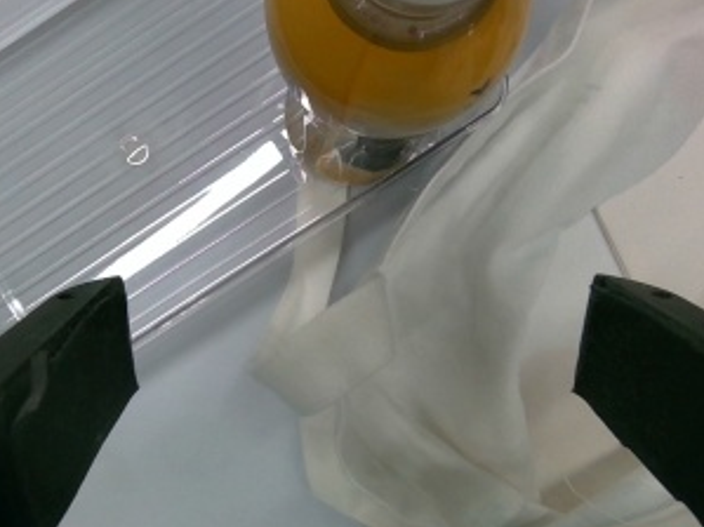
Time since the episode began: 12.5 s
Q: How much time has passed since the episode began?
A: 12.5 s
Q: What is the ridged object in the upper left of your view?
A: A clear plastic tray
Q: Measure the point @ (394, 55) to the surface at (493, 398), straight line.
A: around 134 mm
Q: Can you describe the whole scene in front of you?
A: A clear, ridged plastic tray lies at the upper left, with a rounded amber-orange object at its edge near the top. A crumpled cream cloth with a strap-like band runs down the middle and right over a pale surface. Two dark gripper fingers reach in from the left and right sides.
